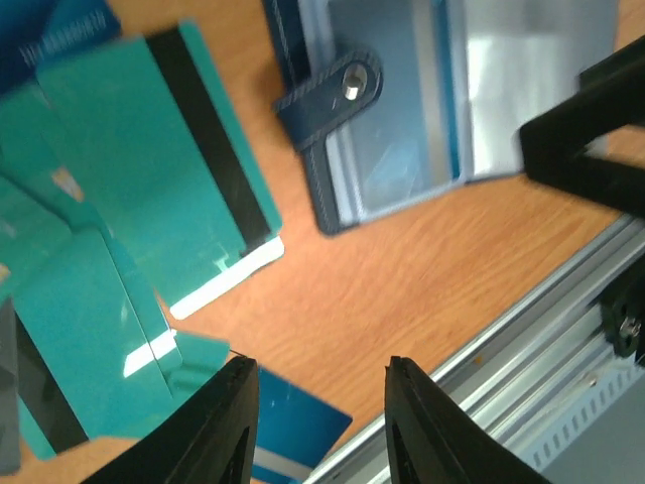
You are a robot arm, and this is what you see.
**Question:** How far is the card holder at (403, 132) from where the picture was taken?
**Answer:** 17.0 centimetres, roughly.

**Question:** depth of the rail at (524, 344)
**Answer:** I'd estimate 26.6 centimetres.

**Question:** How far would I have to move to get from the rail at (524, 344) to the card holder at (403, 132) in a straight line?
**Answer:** I'd say 18.3 centimetres.

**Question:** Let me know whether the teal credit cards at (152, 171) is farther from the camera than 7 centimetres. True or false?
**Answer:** True.

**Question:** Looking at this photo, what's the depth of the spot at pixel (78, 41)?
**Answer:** The spot at pixel (78, 41) sits about 12.4 centimetres away.

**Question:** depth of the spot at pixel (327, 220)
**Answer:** Depth: 17.6 centimetres.

